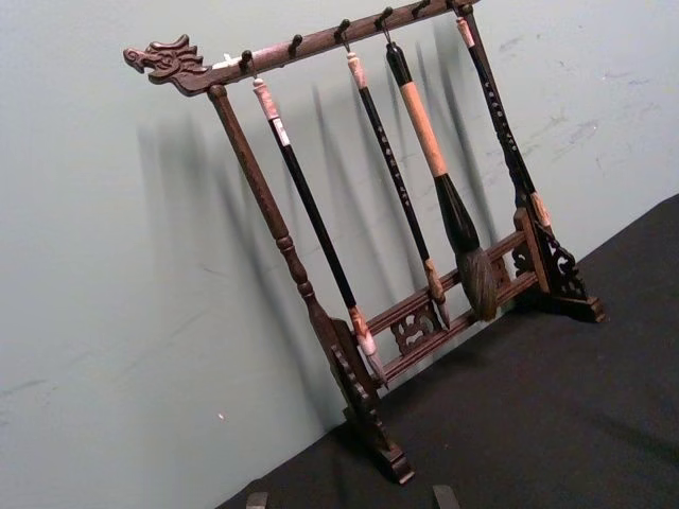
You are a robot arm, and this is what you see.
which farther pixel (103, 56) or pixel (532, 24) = pixel (532, 24)
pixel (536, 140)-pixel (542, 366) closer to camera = pixel (542, 366)
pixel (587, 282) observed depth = 0.44 metres
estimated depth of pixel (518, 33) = 0.41 metres
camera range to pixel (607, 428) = 0.31 metres
